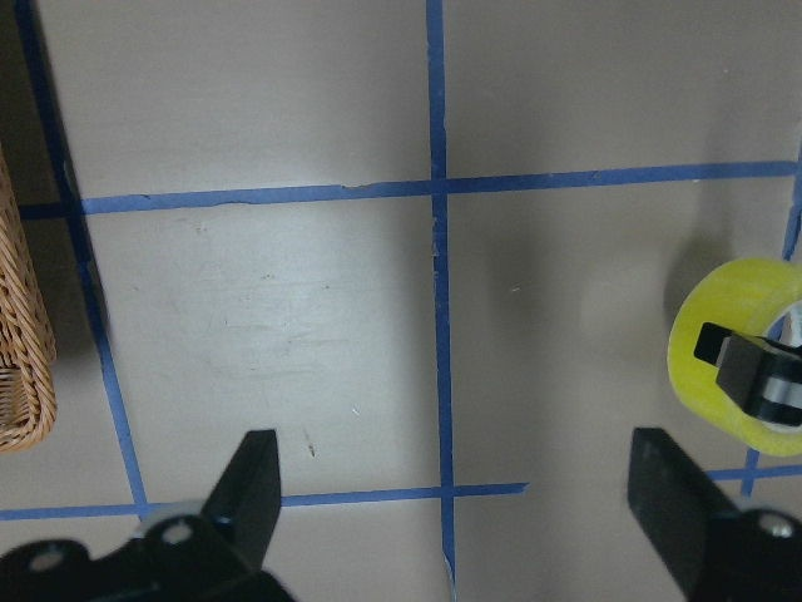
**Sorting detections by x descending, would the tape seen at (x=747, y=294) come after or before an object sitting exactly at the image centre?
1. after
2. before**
2. before

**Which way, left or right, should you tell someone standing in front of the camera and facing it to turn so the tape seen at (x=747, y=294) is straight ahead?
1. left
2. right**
1. left

